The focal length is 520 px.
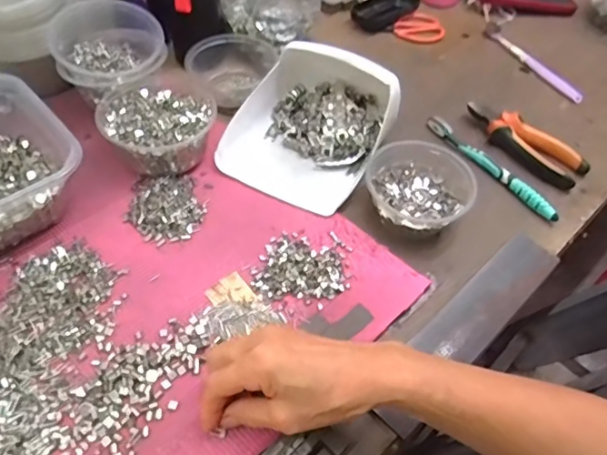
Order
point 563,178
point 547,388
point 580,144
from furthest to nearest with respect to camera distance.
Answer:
point 580,144 > point 563,178 > point 547,388

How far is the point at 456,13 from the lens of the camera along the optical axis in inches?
30.50

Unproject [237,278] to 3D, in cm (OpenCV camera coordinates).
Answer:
(-5.9, 4.5, 47.2)

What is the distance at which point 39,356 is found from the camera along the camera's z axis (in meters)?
0.410

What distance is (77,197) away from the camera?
51.5 centimetres

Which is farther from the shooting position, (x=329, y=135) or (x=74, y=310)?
(x=329, y=135)

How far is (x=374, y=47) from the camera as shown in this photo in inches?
30.06

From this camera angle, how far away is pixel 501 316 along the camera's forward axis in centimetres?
46.8

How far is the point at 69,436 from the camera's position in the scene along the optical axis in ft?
1.237

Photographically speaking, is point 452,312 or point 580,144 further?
point 580,144

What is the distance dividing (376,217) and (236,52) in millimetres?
313

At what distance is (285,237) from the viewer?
49.9 centimetres

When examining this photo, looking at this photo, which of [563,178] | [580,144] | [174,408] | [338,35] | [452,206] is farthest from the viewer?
[338,35]

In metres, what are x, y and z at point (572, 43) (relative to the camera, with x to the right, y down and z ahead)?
(0.396, -0.270, 0.769)

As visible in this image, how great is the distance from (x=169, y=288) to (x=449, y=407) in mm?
255

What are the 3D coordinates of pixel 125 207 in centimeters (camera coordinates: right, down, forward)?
(-17.5, -2.0, 51.5)

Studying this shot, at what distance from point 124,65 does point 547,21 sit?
629 millimetres

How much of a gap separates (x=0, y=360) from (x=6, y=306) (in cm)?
5.3

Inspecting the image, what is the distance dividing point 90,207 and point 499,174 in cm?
43.2

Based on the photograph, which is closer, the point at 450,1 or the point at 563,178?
the point at 563,178

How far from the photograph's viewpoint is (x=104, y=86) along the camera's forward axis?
55.9cm

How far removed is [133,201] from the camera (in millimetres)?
515

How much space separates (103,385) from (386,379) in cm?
21.8
